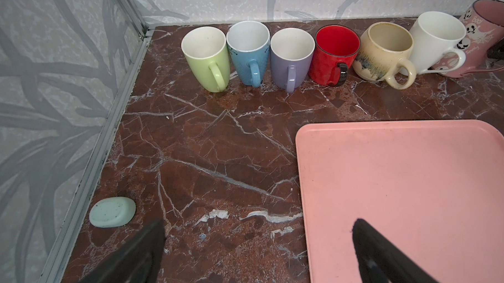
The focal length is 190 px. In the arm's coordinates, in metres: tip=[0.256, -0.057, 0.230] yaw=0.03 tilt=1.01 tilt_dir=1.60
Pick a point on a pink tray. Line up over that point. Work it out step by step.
Pink tray: pixel (432, 179)
Spot straight below the gripper: (262, 238)
Gap right in the picture ≈ 0.293 m
Gap up in the picture ≈ 0.079 m
Picture right, in the arm's axes = (cos(yaw), sin(yaw)) = (cos(0.03), sin(0.03)) = (1.000, 0.030)
Picture up, in the arm's axes = (-sin(yaw), cos(yaw)) = (-0.030, 1.000)
Move = gap right × picture right + gap up × picture up = 0.293 × (1.000, 0.030) + 0.079 × (-0.030, 1.000) = (0.291, 0.088) m
Target = tip + move = (0.256, -0.057) + (0.291, 0.088) = (0.547, 0.031) m
Distance to move = √(0.291² + 0.088²) = 0.304 m
Already lined up (within 0.02 m)? 0.304 ≥ 0.02, so no
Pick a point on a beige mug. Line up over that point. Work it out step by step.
Beige mug: pixel (384, 54)
Spot straight below the gripper: (262, 238)
Gap right in the picture ≈ 0.233 m
Gap up in the picture ≈ 0.277 m
Picture right, in the arm's axes = (cos(yaw), sin(yaw)) = (cos(0.03), sin(0.03)) = (1.000, 0.030)
Picture up, in the arm's axes = (-sin(yaw), cos(yaw)) = (-0.030, 1.000)
Move = gap right × picture right + gap up × picture up = 0.233 × (1.000, 0.030) + 0.277 × (-0.030, 1.000) = (0.225, 0.284) m
Target = tip + move = (0.256, -0.057) + (0.225, 0.284) = (0.481, 0.227) m
Distance to move = √(0.225² + 0.284²) = 0.362 m
Already lined up (within 0.02 m)? 0.362 ≥ 0.02, so no
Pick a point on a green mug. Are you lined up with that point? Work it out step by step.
Green mug: pixel (203, 45)
Spot straight below the gripper: (262, 238)
Gap right in the picture ≈ -0.114 m
Gap up in the picture ≈ 0.320 m
Picture right, in the arm's axes = (cos(yaw), sin(yaw)) = (cos(0.03), sin(0.03)) = (1.000, 0.030)
Picture up, in the arm's axes = (-sin(yaw), cos(yaw)) = (-0.030, 1.000)
Move = gap right × picture right + gap up × picture up = -0.114 × (1.000, 0.030) + 0.320 × (-0.030, 1.000) = (-0.124, 0.317) m
Target = tip + move = (0.256, -0.057) + (-0.124, 0.317) = (0.132, 0.260) m
Distance to move = √((-0.124)² + 0.317²) = 0.340 m
Lined up (within 0.02 m)? 0.340 ≥ 0.02, so no
